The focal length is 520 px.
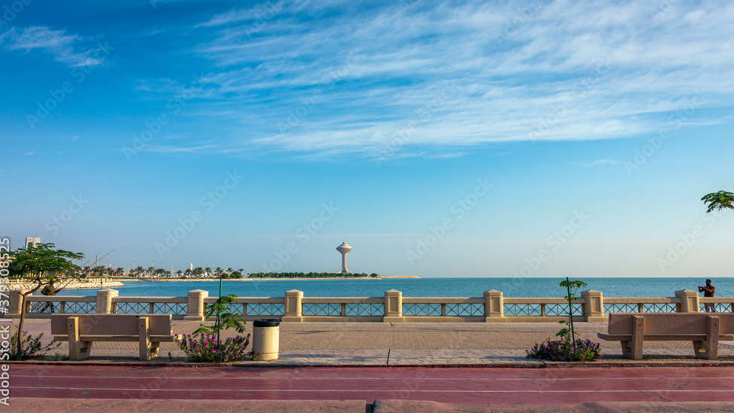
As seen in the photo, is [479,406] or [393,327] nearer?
[479,406]

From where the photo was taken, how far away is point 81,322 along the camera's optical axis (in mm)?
11967

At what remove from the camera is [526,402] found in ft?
27.7

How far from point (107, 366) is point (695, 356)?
44.0 feet

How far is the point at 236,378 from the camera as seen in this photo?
10.3 m

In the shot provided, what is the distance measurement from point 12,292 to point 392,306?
52.2ft

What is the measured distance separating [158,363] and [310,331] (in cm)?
686

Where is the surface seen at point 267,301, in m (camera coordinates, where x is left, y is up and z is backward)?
(4.06, -3.90, -21.23)

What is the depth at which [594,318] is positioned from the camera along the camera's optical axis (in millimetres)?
20544

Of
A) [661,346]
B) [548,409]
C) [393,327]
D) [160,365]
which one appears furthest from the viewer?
[393,327]

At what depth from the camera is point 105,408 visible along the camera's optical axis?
764 cm

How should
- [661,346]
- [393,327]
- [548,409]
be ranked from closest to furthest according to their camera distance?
[548,409] < [661,346] < [393,327]

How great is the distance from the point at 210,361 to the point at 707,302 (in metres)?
19.9

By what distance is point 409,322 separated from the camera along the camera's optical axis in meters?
20.8

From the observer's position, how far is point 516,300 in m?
21.1

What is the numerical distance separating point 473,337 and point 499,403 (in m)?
8.11

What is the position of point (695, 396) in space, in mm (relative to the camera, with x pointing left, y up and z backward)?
(-5580, -3244, -8898)

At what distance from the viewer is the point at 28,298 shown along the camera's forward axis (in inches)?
882

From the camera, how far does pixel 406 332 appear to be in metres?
17.4

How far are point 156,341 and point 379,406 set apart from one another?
6622mm

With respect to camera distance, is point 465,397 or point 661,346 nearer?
point 465,397

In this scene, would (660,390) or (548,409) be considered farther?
(660,390)

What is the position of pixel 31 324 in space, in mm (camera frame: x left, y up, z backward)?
(12798, -4511, -19808)
